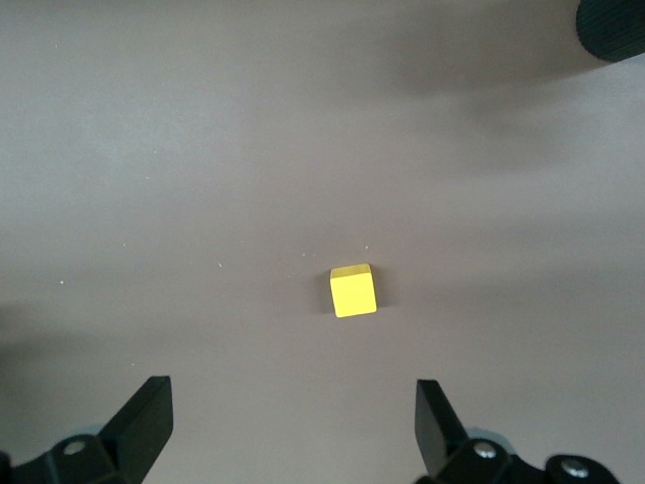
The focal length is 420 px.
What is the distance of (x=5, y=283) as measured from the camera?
0.564 m

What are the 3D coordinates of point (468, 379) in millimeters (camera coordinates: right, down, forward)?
(194, 183, 553)

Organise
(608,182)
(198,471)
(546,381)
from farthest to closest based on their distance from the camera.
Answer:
(198,471) > (546,381) > (608,182)

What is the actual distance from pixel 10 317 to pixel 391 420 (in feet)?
1.789

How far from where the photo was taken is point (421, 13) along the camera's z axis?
0.473m

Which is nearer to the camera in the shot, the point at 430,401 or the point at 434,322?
the point at 430,401

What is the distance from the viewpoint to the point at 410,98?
49.1 cm

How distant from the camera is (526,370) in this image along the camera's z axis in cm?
54.6

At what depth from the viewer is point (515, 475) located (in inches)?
3.94

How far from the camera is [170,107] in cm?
50.8

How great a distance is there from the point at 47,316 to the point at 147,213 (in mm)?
210

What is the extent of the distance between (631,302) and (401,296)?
29.1 cm

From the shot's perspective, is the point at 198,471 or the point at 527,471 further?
the point at 198,471

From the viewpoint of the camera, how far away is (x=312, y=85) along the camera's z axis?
49.4cm

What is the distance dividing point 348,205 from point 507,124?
0.213 meters

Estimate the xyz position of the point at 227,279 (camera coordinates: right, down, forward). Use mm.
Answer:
(-124, 48, 546)

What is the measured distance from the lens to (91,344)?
574 mm

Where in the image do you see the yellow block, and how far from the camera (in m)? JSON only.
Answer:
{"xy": [353, 290], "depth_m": 0.488}
